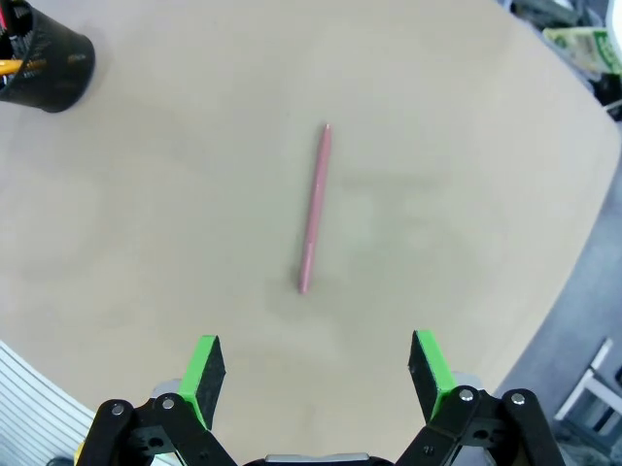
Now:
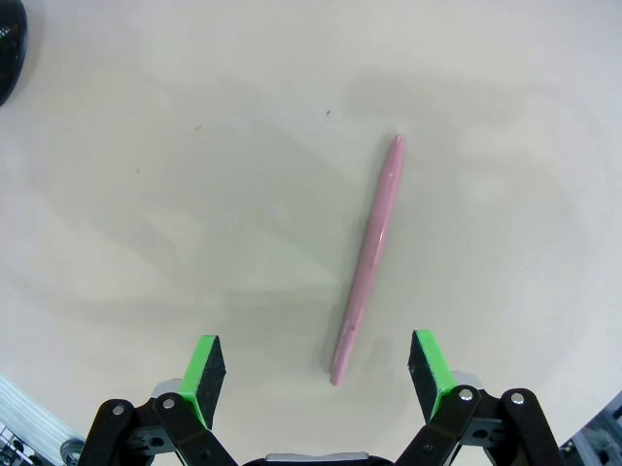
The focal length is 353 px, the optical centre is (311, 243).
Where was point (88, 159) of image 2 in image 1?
[140, 144]
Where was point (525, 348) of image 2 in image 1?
[436, 262]
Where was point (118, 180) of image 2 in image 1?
[160, 156]
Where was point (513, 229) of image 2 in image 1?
[404, 174]
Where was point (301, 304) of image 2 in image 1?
[276, 231]
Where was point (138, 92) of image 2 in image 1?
[179, 103]
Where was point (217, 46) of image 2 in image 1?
[228, 79]
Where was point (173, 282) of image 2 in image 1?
[191, 223]
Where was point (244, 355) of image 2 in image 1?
[237, 278]
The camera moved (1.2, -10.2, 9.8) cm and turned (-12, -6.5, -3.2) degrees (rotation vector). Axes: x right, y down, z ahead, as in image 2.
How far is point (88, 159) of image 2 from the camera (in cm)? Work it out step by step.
Match in image 1: (140, 144)
Lens distortion: too large to triangulate
Depth by eye ≈ 16.2 cm
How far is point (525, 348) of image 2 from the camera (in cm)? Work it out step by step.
Match in image 1: (436, 262)
Lens distortion: too large to triangulate
Depth by eye ≈ 18.5 cm
